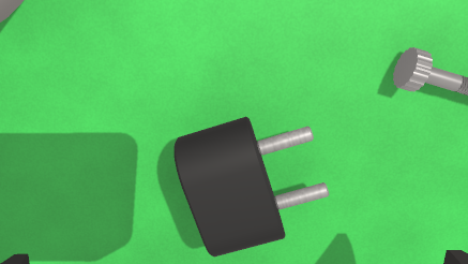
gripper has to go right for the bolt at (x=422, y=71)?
Yes.
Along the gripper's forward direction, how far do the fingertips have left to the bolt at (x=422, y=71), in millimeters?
28 millimeters.
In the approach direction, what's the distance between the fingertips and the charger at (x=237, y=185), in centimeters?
2 centimeters.
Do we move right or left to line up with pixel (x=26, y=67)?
Left.
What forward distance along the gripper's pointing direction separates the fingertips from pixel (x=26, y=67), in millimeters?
44 millimeters.
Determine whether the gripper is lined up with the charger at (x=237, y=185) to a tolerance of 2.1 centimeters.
Yes.
